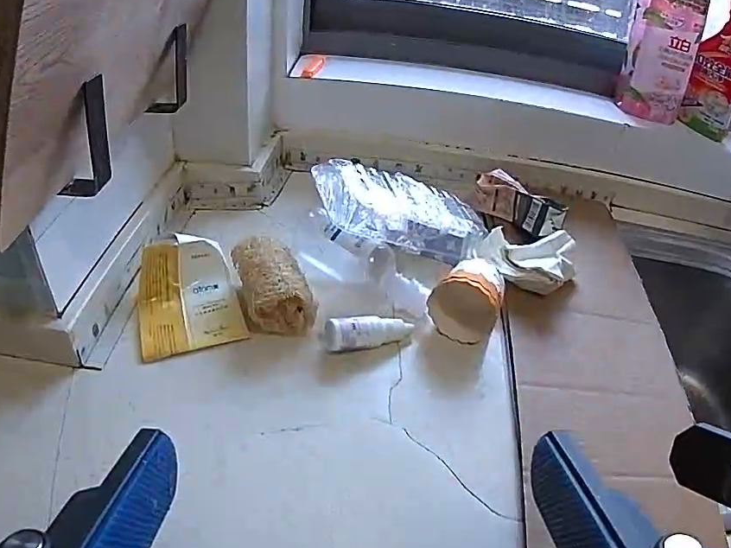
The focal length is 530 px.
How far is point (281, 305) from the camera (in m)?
0.418
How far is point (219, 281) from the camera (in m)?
0.467
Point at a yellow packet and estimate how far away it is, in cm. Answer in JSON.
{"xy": [191, 296], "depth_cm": 45.5}
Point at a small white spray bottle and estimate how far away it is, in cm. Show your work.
Pixel: (364, 330)
Opposite edges: (321, 336), (414, 329)
Span in the image = √((414 − 321)² + (336 − 329)²) = 93 px
Physical span ≈ 7.7 cm
Depth = focal length × physical span ÷ span in the image = 530 × 7.7 ÷ 93 = 43.9 cm
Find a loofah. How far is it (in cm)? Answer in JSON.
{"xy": [273, 283], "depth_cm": 41.1}
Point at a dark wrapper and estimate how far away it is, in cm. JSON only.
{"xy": [524, 205], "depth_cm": 54.1}
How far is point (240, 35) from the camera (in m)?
0.474
